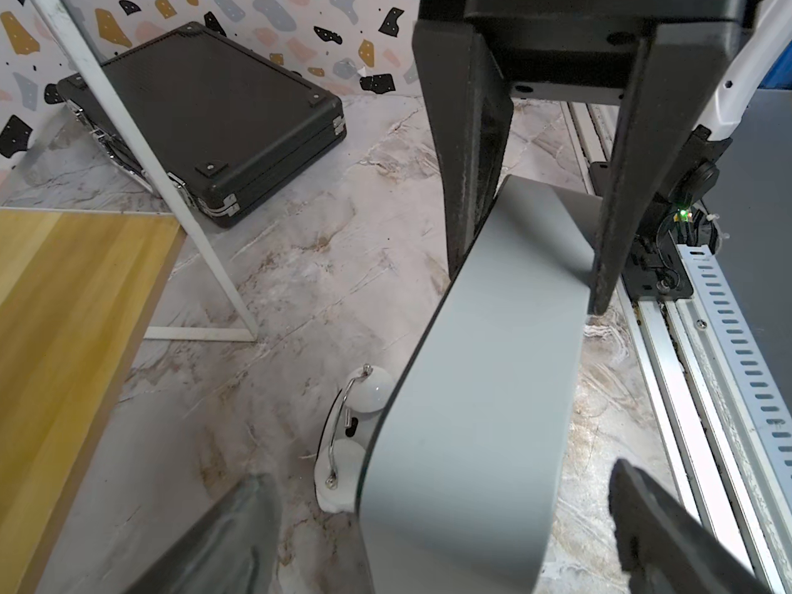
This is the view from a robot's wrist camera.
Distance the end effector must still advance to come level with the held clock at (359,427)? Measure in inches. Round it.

5 in ahead.

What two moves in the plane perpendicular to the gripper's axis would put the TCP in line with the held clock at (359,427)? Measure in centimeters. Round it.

You'd move 6 cm to the left and 13 cm down.

